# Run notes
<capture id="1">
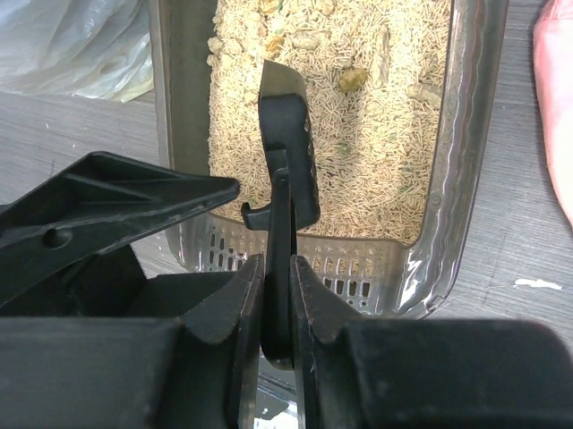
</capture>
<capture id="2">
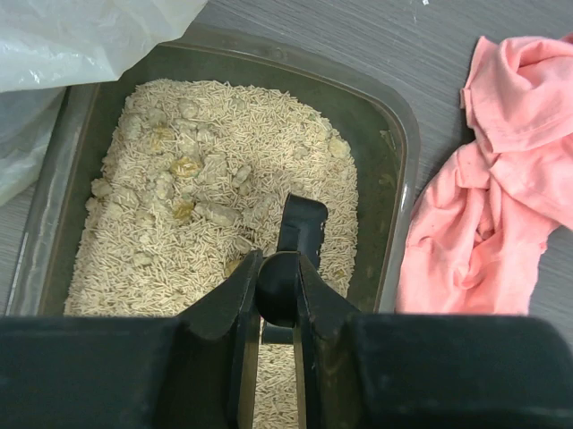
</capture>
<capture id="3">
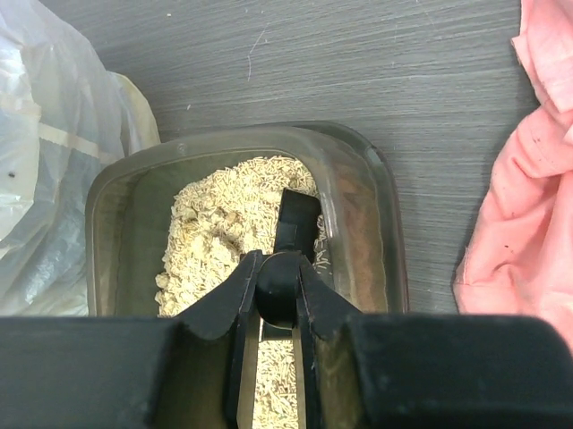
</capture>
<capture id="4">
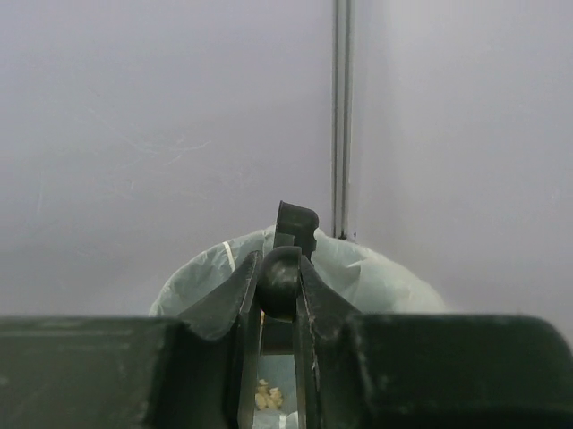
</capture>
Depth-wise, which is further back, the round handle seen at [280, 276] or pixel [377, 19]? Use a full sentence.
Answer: Between the round handle seen at [280, 276] and pixel [377, 19], the one lying at greater depth is pixel [377, 19].
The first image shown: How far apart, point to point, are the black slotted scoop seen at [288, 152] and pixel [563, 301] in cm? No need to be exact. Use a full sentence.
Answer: The direct distance between the black slotted scoop seen at [288, 152] and pixel [563, 301] works out to 26 cm.
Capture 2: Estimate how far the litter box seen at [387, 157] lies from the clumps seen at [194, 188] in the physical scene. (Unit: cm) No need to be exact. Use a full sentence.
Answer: The litter box seen at [387, 157] lies at a distance from the clumps seen at [194, 188] of about 16 cm.
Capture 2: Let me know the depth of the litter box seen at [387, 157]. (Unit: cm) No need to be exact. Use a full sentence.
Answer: The camera sees the litter box seen at [387, 157] at a depth of 29 cm.
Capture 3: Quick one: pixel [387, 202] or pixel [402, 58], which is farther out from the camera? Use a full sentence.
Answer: Between pixel [402, 58] and pixel [387, 202], the object deeper in the scene is pixel [402, 58].
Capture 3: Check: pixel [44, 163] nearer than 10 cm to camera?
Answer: no
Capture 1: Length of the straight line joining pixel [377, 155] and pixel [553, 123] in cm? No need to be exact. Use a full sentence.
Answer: As the crow flies, pixel [377, 155] to pixel [553, 123] is 13 cm.
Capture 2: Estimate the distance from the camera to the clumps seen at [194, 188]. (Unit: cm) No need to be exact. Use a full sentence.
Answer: Seen from the camera, the clumps seen at [194, 188] lie at a depth of 29 cm.
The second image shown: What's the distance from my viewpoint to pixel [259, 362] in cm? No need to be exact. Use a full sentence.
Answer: The camera's distance to pixel [259, 362] comes out to 31 cm.
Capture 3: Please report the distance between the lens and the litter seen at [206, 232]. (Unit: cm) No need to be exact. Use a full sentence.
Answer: Relative to the camera, the litter seen at [206, 232] sits at a depth of 34 cm.
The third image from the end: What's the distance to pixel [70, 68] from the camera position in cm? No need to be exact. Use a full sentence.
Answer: The camera depth at pixel [70, 68] is 12 cm.
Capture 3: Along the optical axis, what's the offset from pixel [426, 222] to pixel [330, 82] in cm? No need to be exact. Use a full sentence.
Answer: How much farther pixel [330, 82] is than pixel [426, 222] from the camera: 5 cm.
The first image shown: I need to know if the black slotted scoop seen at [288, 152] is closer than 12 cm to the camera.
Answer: no
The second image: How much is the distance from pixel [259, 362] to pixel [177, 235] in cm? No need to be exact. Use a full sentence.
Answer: The real-world distance between pixel [259, 362] and pixel [177, 235] is approximately 13 cm.
